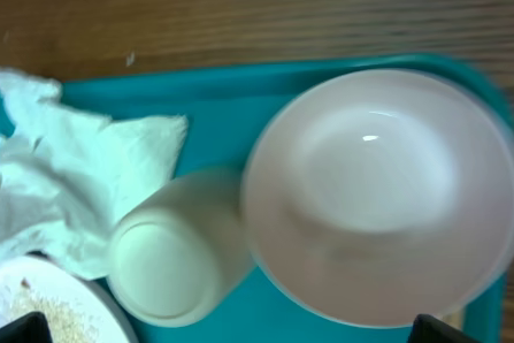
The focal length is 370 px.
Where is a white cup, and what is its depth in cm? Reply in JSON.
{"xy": [181, 261], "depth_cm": 15.7}
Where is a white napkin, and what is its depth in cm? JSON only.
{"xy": [82, 164], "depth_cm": 24.5}
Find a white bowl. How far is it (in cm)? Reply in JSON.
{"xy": [388, 191], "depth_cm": 20.8}
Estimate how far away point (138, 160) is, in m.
0.226
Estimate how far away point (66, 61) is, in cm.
25.4
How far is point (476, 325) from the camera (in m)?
0.205
